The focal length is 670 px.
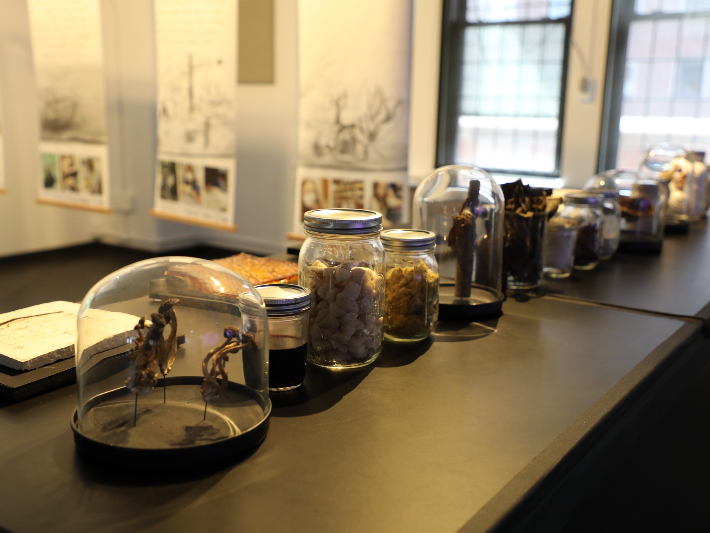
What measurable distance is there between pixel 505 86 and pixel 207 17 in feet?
8.61

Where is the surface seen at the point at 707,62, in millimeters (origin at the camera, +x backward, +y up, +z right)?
(-4639, 1421, 2455)

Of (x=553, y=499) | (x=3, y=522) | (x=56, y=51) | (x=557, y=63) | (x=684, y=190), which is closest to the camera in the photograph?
(x=3, y=522)

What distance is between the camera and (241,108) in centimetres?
519

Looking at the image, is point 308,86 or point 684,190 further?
point 308,86

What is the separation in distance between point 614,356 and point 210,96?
3.09 metres

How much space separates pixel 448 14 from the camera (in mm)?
5325

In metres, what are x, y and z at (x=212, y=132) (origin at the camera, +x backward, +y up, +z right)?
(-3.77, 0.75, -0.80)

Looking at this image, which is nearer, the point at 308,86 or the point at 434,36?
the point at 308,86

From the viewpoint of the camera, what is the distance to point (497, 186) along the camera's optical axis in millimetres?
1243

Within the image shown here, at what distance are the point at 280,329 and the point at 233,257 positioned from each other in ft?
2.03

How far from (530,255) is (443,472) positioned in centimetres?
78

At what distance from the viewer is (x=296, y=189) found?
3708mm

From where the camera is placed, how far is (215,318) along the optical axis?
733 millimetres

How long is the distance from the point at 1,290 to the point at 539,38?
4.05m

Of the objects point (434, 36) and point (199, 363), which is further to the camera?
point (434, 36)

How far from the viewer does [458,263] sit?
1.18 meters

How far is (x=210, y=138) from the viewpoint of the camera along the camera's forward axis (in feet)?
12.5

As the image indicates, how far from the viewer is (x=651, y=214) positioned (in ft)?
5.99

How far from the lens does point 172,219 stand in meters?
4.29

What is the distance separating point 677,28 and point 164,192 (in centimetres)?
368

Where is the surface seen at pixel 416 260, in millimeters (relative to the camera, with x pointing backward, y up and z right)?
(-1009, 10, 93)

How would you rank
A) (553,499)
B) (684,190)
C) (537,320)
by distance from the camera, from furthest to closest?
(684,190)
(537,320)
(553,499)
